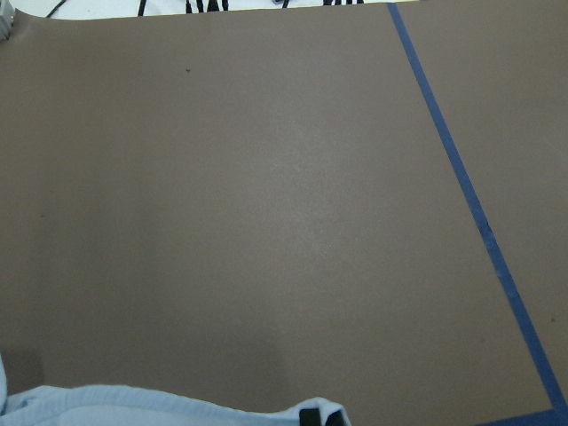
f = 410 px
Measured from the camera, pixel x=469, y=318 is 28.0 cm away.
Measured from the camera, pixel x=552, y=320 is 28.3 cm away.
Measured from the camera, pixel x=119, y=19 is 40.0 cm away.
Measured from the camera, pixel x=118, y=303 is 27.0 cm away.
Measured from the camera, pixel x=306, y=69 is 38.3 cm away.
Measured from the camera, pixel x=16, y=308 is 26.4 cm away.
